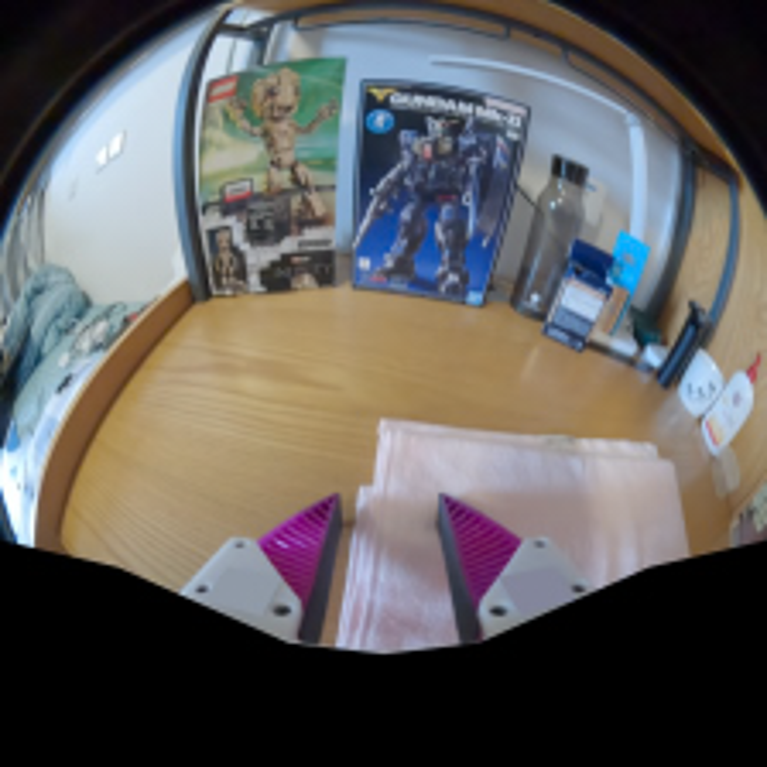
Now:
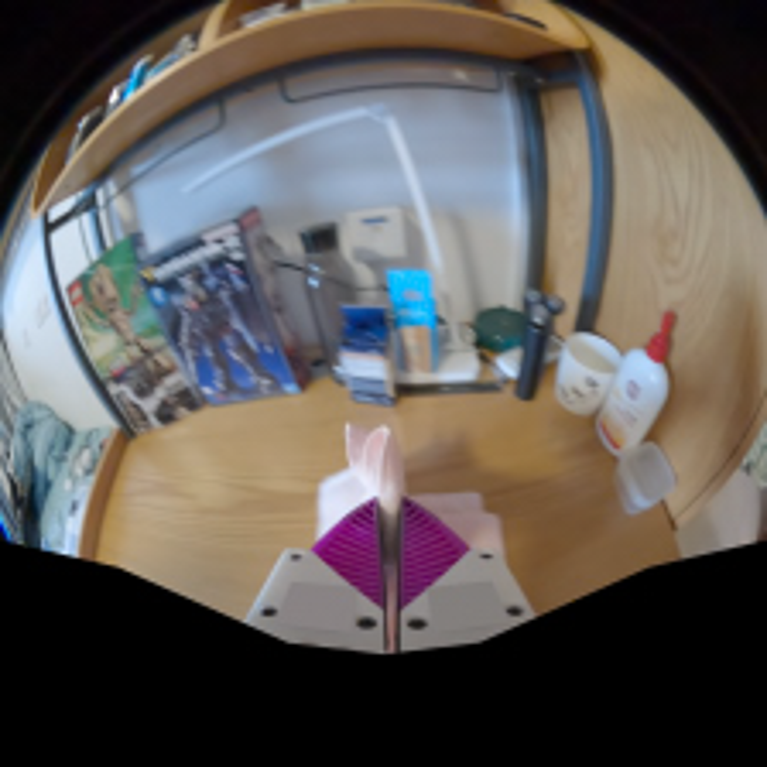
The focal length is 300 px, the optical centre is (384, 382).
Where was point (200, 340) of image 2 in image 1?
[405, 196]
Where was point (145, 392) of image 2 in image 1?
[265, 236]
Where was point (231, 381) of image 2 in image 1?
[407, 262]
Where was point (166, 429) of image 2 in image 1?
[266, 298]
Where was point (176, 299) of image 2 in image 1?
[406, 136]
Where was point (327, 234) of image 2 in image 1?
[580, 172]
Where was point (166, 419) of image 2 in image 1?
[274, 284]
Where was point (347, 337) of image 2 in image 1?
[577, 267]
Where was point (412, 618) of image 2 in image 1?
on the gripper
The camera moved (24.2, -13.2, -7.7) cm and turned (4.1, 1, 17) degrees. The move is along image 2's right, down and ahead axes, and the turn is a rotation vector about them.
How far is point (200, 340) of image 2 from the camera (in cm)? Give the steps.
Match in image 1: (405, 196)
Lens distortion: too large to triangulate
Depth ~ 39.9 cm
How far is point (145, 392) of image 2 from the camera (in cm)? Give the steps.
Match in image 1: (265, 236)
Lens distortion: too large to triangulate
Depth ~ 43.2 cm
